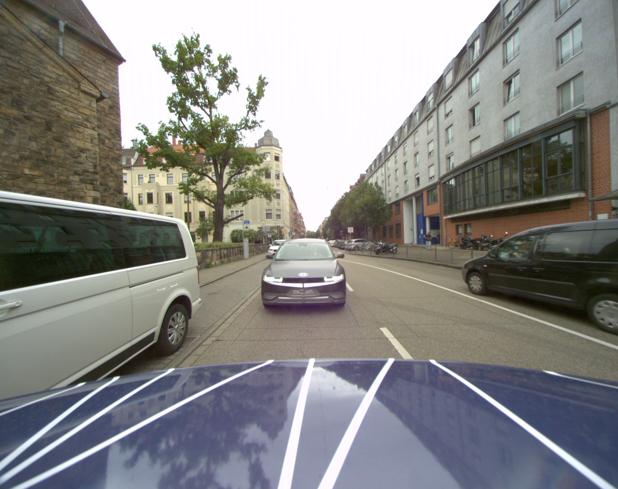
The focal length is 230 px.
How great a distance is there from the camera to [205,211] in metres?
42.7

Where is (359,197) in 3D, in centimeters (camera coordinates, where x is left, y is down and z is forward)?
(-845, -780, 3877)

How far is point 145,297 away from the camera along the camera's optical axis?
2812 mm

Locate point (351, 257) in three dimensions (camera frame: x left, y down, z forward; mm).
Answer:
(-3854, 1182, 20978)

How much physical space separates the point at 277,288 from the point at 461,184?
21.8 metres

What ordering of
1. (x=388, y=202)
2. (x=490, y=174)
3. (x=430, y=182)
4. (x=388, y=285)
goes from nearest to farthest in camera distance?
1. (x=388, y=285)
2. (x=490, y=174)
3. (x=430, y=182)
4. (x=388, y=202)

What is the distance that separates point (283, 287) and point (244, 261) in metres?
14.3

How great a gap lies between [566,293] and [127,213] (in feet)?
65.3

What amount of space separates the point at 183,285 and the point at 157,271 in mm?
629

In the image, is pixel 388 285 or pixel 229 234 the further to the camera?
pixel 229 234

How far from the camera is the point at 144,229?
9.95 ft

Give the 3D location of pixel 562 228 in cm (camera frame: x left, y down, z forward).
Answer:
(-1435, -87, 1297)

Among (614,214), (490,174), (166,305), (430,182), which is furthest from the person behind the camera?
(430,182)

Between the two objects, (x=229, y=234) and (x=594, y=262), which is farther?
(x=229, y=234)

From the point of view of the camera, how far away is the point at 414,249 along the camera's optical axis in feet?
85.7

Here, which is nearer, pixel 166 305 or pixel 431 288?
pixel 166 305

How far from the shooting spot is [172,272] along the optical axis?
3417 millimetres

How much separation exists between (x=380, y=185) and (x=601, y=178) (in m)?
36.9

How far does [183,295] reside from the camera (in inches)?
141

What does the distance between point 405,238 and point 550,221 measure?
72.9ft

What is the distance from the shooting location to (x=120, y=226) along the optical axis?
2.65 metres

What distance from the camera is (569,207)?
12580 mm

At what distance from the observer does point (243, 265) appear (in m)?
15.3
